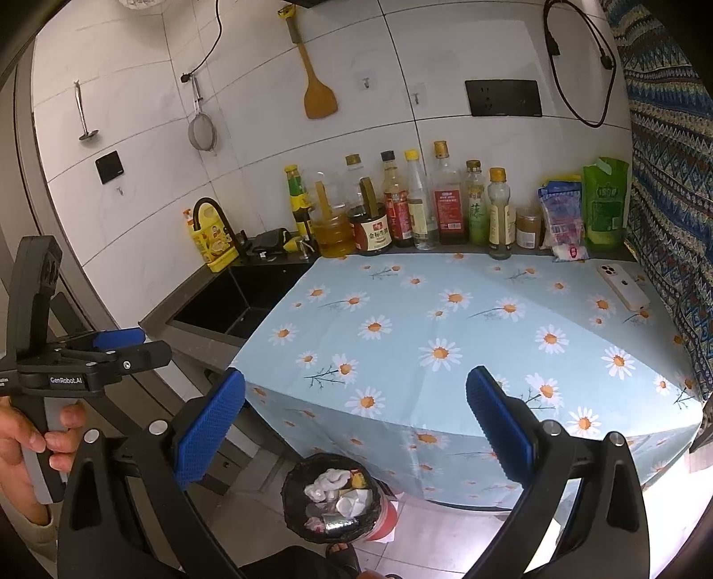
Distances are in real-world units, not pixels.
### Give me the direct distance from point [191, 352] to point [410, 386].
~51 cm

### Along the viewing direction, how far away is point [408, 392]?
~35 cm

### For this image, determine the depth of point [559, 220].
~46 cm

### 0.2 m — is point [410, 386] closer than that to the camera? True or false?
false

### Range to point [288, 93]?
~59 cm

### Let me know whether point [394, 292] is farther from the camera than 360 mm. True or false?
true

